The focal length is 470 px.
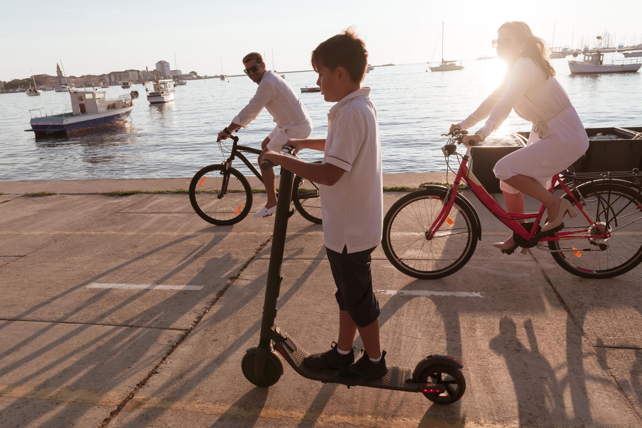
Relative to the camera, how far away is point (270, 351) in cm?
274

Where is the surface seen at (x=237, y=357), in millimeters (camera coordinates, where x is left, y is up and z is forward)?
(564, -969, 3185)

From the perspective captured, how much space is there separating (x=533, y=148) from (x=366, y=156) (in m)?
2.15

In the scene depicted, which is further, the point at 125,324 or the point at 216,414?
the point at 125,324

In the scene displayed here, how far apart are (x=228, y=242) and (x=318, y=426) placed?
3298 millimetres

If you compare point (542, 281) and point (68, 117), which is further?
point (68, 117)

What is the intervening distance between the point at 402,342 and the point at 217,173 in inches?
150

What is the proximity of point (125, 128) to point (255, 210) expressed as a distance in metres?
45.1

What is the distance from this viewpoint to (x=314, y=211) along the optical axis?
6.19 meters

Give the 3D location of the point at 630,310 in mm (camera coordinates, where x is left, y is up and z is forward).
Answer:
(-2342, -732, 3546)

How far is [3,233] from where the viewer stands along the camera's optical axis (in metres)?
6.21

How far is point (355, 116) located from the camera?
6.89ft

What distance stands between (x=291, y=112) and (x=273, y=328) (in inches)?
142

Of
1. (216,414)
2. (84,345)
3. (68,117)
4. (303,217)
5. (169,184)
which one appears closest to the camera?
(216,414)

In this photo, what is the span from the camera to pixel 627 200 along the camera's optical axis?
406 cm

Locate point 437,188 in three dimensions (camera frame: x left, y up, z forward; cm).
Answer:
(-101, 23, 406)

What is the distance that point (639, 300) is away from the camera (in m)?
3.69

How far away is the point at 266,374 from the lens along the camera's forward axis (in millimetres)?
2802

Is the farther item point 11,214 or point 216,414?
point 11,214

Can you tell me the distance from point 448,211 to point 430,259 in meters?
0.64

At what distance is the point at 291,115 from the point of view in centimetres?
581

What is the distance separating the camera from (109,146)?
34.6 metres

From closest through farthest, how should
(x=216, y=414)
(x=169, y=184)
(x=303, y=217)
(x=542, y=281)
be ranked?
(x=216, y=414)
(x=542, y=281)
(x=303, y=217)
(x=169, y=184)
